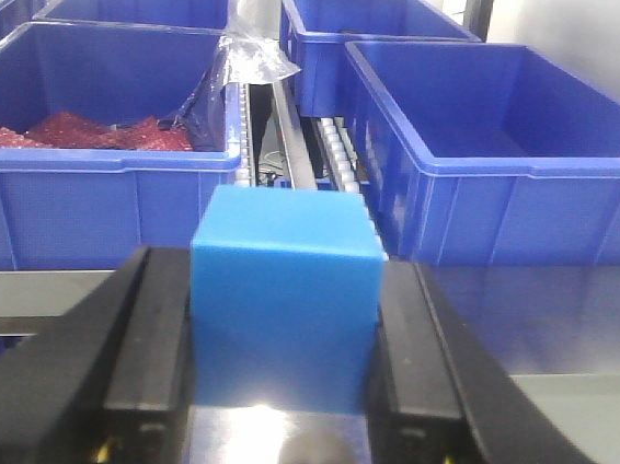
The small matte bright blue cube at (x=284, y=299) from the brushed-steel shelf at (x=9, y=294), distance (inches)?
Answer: about 24.0 inches
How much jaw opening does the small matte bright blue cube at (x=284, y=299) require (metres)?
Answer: about 0.032 metres
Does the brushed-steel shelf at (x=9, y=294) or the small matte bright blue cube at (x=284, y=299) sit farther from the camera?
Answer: the brushed-steel shelf
